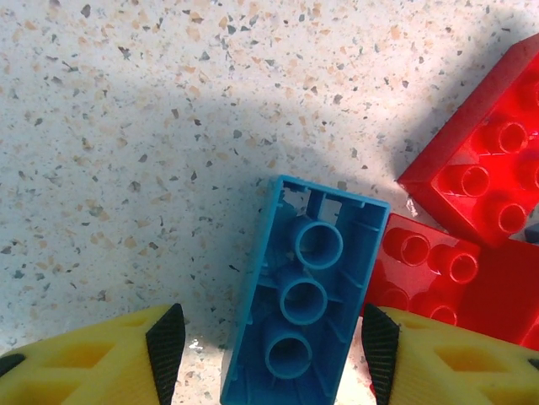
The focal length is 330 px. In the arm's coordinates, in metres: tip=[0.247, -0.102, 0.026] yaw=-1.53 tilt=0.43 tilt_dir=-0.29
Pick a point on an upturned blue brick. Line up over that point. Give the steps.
Upturned blue brick: pixel (295, 312)
Spot straight below the gripper: (273, 322)
Gap right in the image ≈ 0.005 m
Gap up in the image ≈ 0.005 m
Image right, in the arm's axes = (cos(yaw), sin(yaw)) = (cos(-1.53), sin(-1.53)) = (0.041, -0.999)
Image up, in the arm's axes = (-sin(yaw), cos(yaw)) = (0.999, 0.041)
Move = gap right × image right + gap up × image up = 0.005 × (0.041, -0.999) + 0.005 × (0.999, 0.041) = (0.005, -0.005) m
New position = tip + move = (0.247, -0.102) + (0.005, -0.005) = (0.252, -0.107) m
Distance to move = √(0.005² + (-0.005)²) = 0.007 m
Lined up before moving (within 0.02 m)? 0.007 < 0.02, so yes
